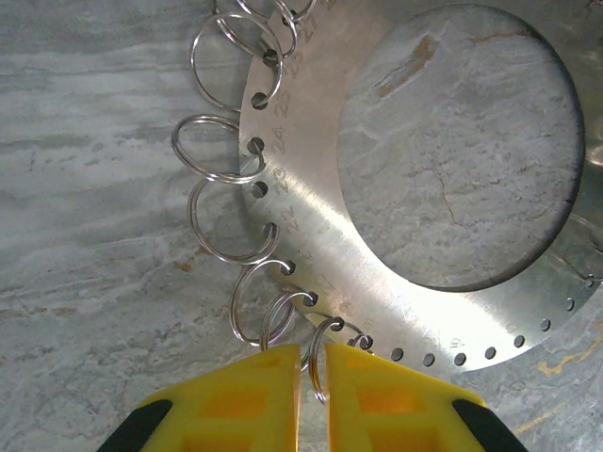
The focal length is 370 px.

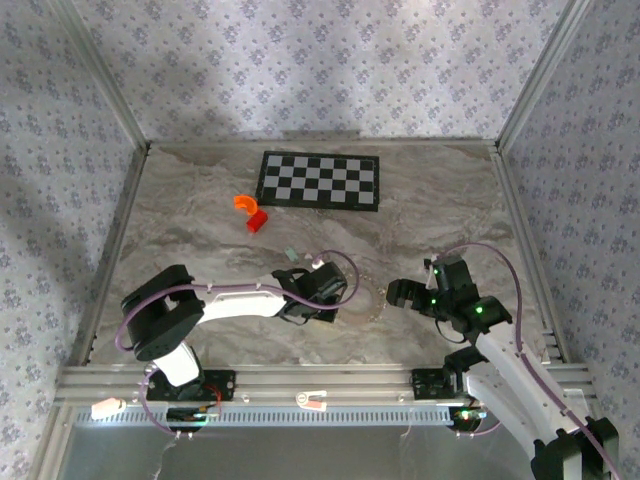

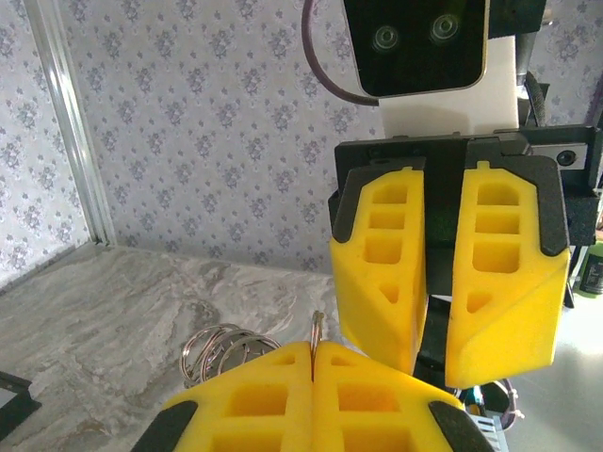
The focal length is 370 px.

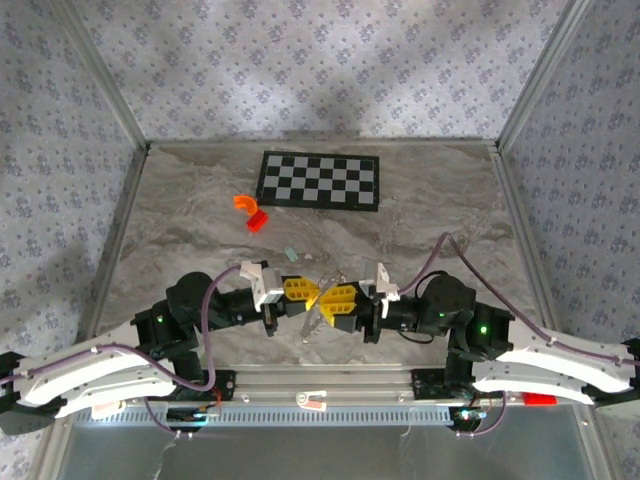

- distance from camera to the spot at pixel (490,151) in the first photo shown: 12 cm
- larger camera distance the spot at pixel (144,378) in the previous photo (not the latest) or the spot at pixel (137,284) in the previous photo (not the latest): The spot at pixel (137,284) in the previous photo (not the latest)
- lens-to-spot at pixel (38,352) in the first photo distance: 9 cm
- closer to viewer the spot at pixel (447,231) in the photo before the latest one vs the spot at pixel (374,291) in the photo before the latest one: The spot at pixel (374,291) in the photo before the latest one
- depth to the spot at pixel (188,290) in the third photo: 69 cm
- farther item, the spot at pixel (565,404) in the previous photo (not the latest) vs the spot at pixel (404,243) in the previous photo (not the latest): The spot at pixel (565,404) in the previous photo (not the latest)
